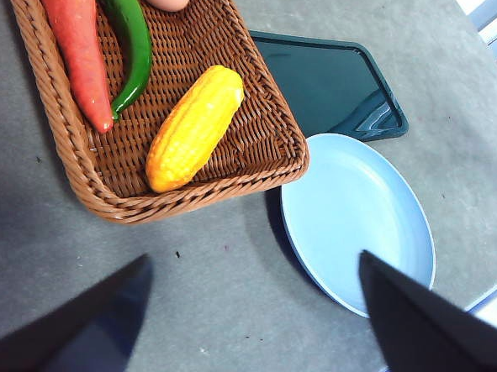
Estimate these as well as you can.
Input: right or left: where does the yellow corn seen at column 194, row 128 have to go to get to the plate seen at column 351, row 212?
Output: right
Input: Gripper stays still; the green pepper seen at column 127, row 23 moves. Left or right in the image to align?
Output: right
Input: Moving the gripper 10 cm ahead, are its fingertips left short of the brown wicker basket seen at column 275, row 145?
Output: yes
